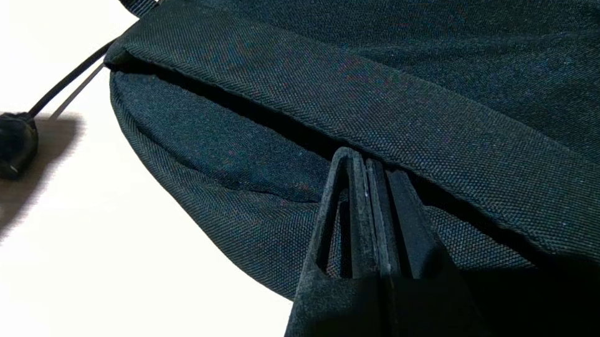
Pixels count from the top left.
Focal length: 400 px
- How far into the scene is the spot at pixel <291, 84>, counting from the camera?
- 12.3 cm
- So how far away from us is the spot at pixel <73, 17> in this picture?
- 32.9 cm
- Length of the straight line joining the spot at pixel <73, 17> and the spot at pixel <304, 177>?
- 28.9 cm
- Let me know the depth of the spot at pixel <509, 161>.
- 9.9 cm
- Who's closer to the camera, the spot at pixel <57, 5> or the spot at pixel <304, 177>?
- The spot at pixel <304, 177>
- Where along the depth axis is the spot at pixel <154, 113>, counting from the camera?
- 15.8 cm
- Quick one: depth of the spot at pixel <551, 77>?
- 13.6 cm
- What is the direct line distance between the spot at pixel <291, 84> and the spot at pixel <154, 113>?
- 6.3 cm
